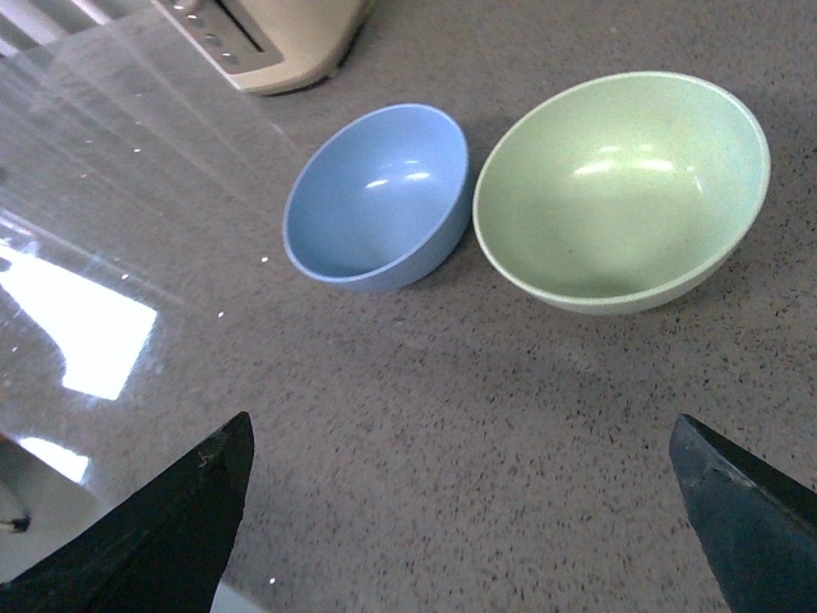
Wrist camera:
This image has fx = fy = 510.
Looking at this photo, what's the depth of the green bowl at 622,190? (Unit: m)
0.28
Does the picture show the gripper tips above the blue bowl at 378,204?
No
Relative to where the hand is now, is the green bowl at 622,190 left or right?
right
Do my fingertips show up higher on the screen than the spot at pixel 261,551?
Yes
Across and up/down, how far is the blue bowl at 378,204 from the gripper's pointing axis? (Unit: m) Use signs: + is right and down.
-0.03, 0.05
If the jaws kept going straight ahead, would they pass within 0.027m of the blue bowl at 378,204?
No
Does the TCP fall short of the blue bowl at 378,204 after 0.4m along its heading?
No
